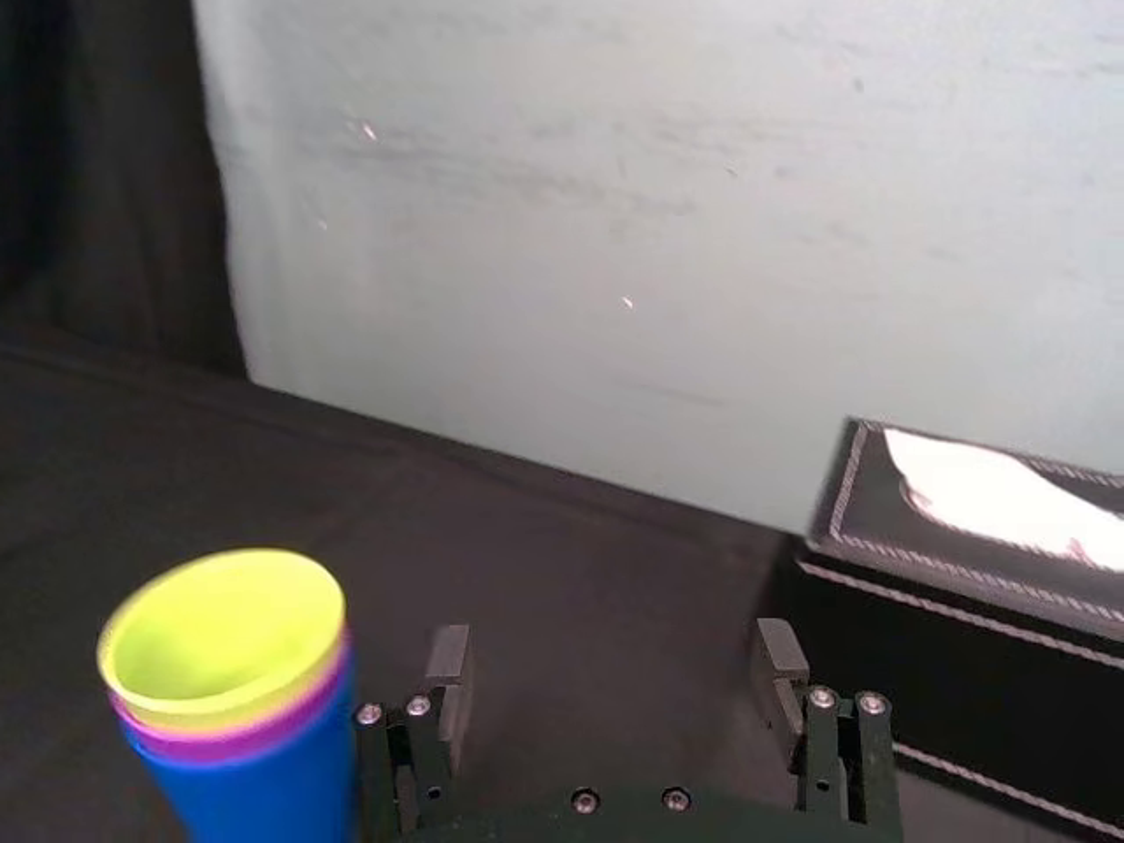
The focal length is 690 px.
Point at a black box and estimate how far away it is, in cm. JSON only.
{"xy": [989, 636], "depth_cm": 24.2}
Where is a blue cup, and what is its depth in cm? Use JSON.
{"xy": [283, 794], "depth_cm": 20.1}
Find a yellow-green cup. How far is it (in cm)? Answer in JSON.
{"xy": [229, 636], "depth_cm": 22.9}
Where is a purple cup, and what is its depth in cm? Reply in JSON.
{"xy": [208, 747], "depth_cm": 18.0}
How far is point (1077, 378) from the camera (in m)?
0.545
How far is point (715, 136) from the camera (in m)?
0.594
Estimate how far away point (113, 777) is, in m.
0.267
